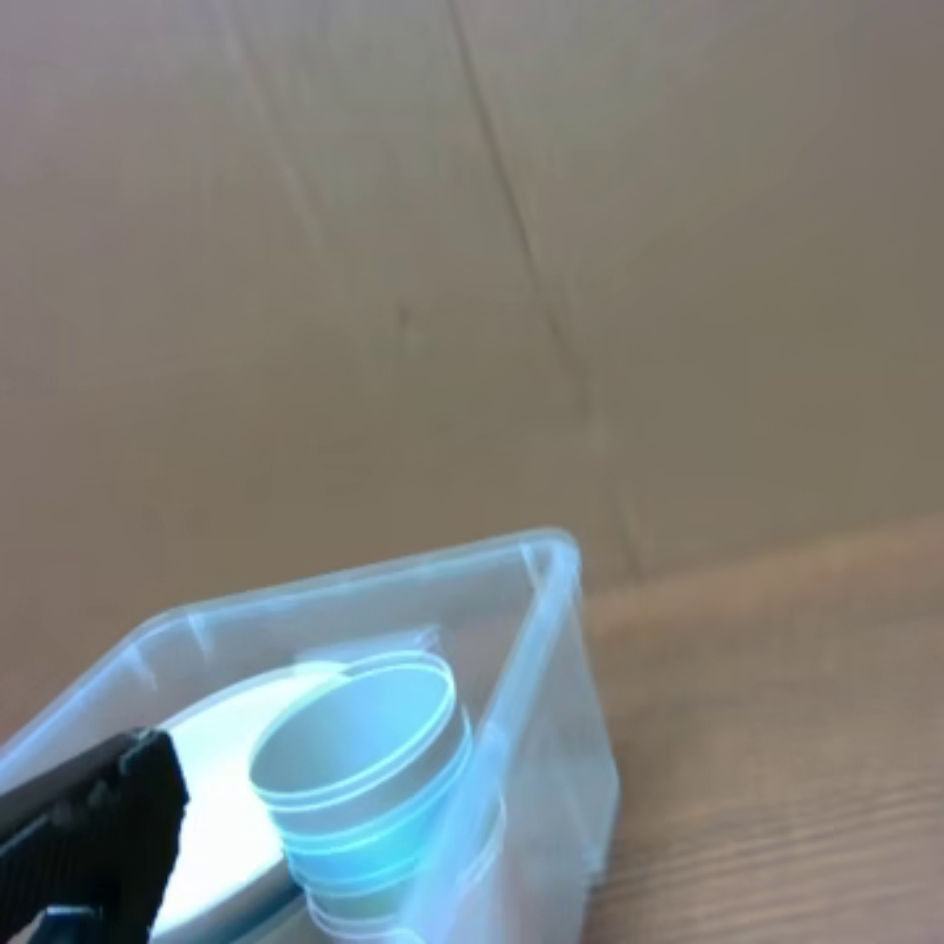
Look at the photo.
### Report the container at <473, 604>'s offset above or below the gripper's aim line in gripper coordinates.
Down: 18.8 cm

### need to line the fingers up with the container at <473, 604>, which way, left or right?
Left

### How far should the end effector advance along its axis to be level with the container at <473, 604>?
31.9 cm

